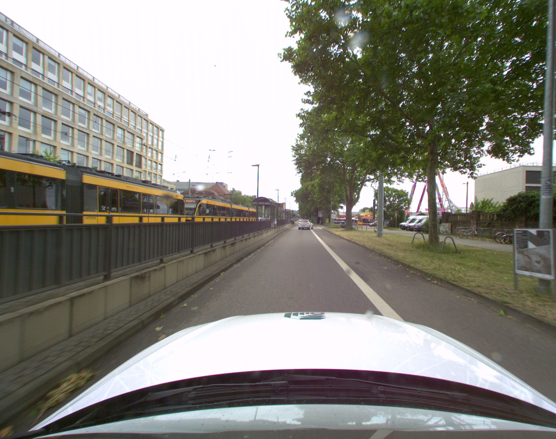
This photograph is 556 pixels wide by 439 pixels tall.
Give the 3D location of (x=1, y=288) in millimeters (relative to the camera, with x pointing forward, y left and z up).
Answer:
(2623, 2589, -641)

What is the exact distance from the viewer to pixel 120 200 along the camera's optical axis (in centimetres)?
1566

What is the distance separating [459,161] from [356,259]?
1104 cm

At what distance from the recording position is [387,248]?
1129 centimetres

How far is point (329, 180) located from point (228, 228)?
102 feet

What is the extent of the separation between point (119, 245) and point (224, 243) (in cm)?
545

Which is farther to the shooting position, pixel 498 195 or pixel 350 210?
pixel 498 195

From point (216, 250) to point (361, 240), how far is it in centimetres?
1094

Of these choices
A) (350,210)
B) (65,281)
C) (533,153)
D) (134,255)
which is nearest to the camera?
(65,281)

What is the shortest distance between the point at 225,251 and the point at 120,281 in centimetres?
522

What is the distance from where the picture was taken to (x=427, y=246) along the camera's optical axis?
11.4 m

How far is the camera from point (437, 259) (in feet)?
27.0

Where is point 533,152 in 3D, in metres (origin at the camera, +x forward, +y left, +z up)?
(10.53, -11.98, 3.09)

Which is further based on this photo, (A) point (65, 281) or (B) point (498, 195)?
(B) point (498, 195)

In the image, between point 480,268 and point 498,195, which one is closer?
point 480,268

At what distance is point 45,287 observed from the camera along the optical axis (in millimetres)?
3009

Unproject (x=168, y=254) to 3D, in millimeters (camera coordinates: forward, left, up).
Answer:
(5637, 2320, -743)

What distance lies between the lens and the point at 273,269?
7593 millimetres

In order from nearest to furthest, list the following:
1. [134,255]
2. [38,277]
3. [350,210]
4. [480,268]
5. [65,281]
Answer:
[38,277], [65,281], [134,255], [480,268], [350,210]

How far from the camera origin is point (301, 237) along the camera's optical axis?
21.1m

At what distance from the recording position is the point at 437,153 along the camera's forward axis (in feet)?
44.2

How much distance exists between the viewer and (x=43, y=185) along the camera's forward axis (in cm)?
1371

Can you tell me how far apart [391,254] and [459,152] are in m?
10.1
